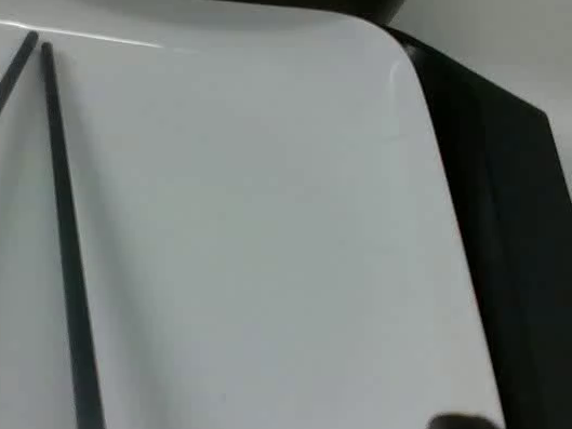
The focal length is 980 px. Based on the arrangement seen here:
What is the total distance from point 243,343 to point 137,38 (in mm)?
142

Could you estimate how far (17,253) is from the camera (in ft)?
0.89

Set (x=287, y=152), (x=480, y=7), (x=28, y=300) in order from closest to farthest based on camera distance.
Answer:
(x=28, y=300) < (x=287, y=152) < (x=480, y=7)

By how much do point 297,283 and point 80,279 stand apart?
0.06 meters

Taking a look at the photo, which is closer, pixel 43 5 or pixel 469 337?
pixel 469 337

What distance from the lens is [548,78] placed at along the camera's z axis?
434 mm

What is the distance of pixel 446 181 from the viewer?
0.35 m

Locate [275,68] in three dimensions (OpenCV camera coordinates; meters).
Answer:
(-0.004, -0.054, 0.364)

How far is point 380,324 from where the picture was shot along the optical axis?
0.941ft

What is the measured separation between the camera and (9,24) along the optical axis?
1.141 feet

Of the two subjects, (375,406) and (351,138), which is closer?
(375,406)

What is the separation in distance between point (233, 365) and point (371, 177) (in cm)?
9.9

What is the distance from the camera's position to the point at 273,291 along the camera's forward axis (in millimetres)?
286

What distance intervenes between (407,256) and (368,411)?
0.07 metres

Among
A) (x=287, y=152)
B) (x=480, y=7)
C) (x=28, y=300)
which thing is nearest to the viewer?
(x=28, y=300)

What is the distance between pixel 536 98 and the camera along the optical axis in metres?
0.42

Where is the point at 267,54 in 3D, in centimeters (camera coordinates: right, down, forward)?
(-0.7, -6.0, 36.7)

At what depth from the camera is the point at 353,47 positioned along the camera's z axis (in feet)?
1.22

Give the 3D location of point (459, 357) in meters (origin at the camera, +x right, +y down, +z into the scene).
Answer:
(0.049, 0.041, 0.283)

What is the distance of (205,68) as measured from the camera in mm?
358

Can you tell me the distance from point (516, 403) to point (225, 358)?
3.12 inches

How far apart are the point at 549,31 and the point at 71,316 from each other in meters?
0.29

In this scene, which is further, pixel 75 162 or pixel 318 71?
pixel 318 71
